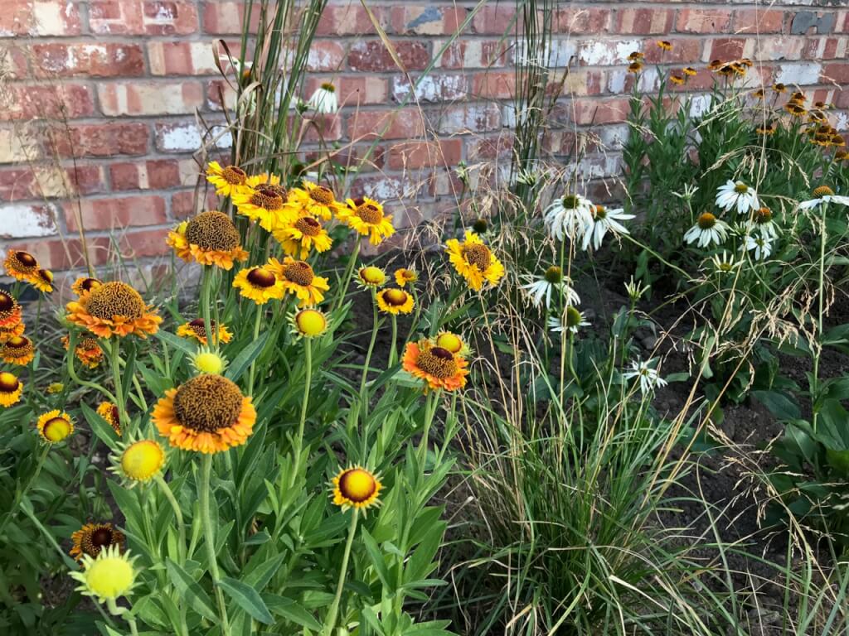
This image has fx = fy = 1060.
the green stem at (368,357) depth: 81.0 centimetres.
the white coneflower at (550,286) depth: 121.7 centimetres.
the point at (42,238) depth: 139.2 centimetres.
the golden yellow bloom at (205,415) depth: 59.9 centimetres.
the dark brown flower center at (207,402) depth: 60.1 centimetres.
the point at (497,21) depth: 160.1 centimetres.
